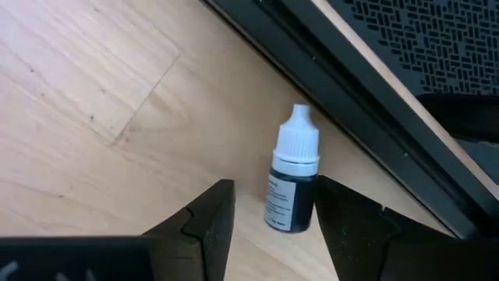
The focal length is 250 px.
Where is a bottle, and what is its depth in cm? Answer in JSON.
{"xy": [295, 161], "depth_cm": 9.2}
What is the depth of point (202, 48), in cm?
9.0
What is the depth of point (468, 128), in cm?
10.6
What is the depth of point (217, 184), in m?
0.093
